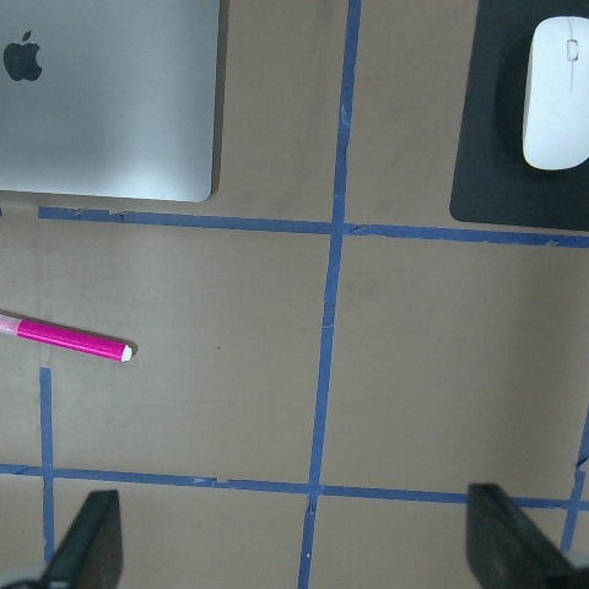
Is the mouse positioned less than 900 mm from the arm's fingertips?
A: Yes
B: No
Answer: A
